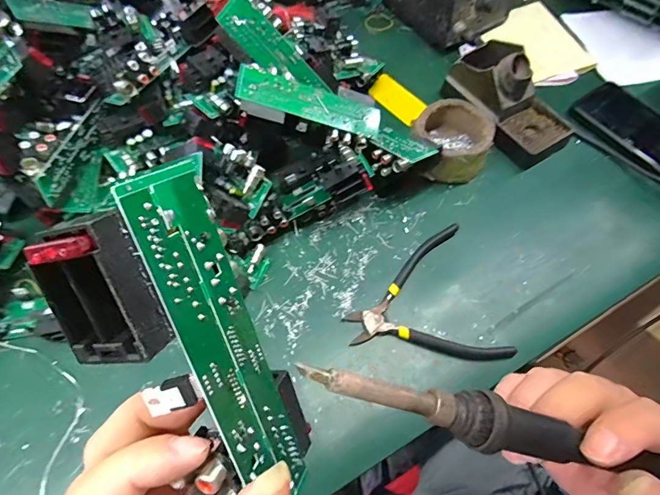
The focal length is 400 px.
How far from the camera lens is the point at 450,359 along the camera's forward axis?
368 mm

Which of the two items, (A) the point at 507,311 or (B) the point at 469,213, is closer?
(A) the point at 507,311

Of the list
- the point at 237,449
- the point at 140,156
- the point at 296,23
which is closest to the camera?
the point at 237,449

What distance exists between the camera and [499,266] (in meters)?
0.408

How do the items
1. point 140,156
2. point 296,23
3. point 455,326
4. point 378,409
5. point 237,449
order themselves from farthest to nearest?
point 296,23
point 140,156
point 455,326
point 378,409
point 237,449

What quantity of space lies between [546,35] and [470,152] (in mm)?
295

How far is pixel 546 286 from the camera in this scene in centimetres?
39.5

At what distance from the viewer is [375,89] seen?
20.82 inches

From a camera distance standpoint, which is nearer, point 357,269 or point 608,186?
point 357,269

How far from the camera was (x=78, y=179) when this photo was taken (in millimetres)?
416

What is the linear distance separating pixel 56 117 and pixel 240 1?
0.250m

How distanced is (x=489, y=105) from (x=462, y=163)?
102 mm

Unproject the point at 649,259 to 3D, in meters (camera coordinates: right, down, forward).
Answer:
(0.323, 0.012, 0.409)

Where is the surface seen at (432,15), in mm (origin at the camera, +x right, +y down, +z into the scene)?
(136, -307, 536)

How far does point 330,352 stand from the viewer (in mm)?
370

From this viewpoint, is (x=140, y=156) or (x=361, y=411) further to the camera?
(x=140, y=156)

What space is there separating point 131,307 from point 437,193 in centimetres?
39.0

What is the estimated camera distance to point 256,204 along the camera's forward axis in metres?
0.354

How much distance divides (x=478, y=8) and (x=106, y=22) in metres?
0.445

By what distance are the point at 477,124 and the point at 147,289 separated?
42.5 centimetres

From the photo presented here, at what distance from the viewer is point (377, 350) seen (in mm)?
371

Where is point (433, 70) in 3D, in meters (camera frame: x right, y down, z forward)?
(0.146, -0.250, 0.571)

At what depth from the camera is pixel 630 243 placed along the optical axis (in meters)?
0.420
